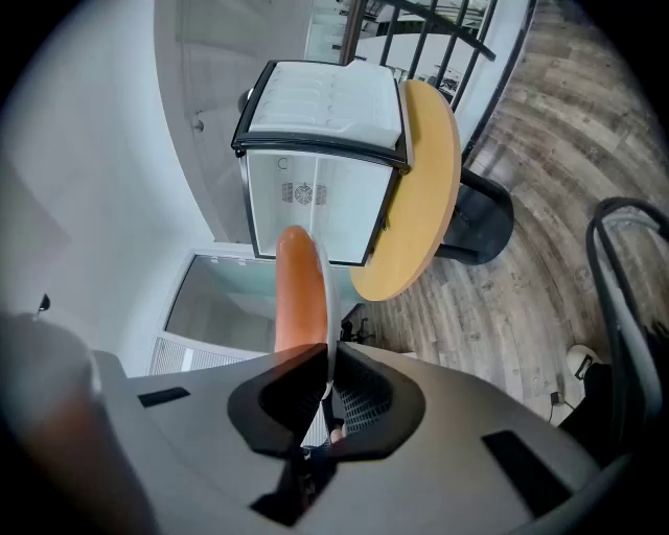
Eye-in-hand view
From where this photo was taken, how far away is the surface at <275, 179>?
0.580 m from the camera.
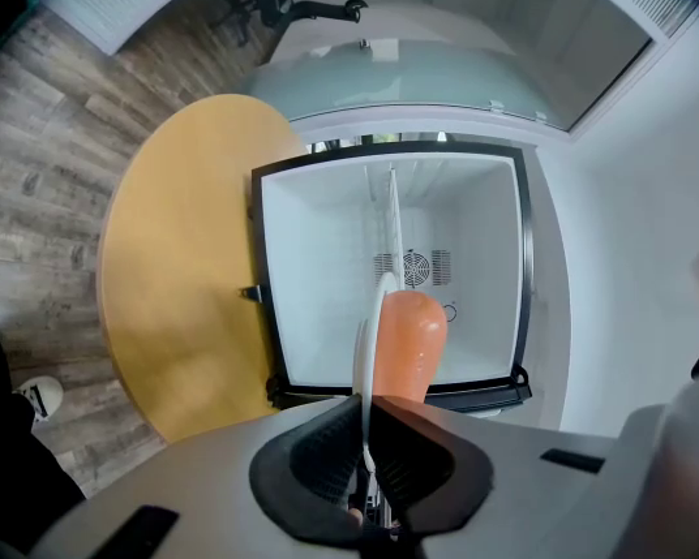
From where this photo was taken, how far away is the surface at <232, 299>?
0.280 m from the camera.
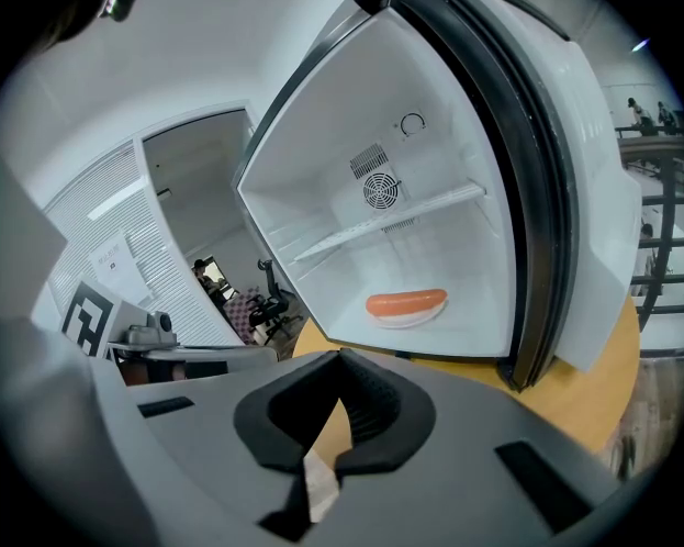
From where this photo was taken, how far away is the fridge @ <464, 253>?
0.315 m from the camera.
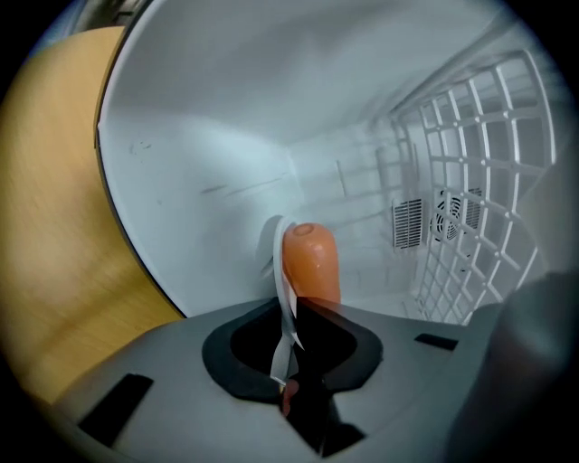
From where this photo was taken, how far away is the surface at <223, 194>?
0.081 m from the camera.
